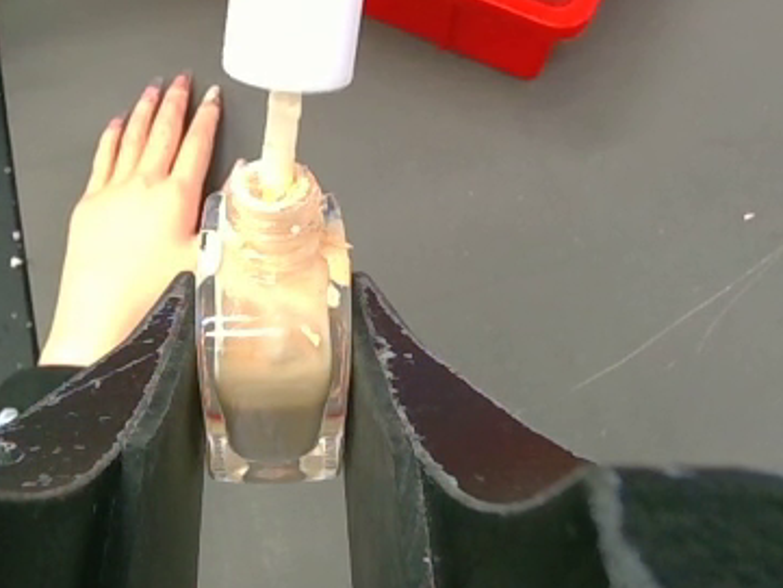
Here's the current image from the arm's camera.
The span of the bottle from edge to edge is 2.0 centimetres.
